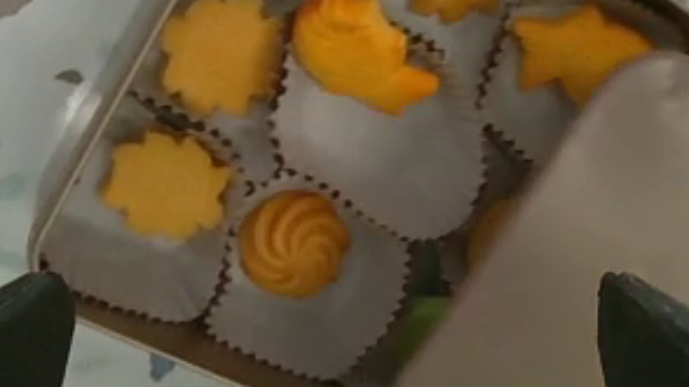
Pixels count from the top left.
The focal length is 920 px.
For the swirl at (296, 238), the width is 1.6 inches.
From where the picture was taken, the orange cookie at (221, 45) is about 11.9 inches away.
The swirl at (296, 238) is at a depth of 13.3 inches.
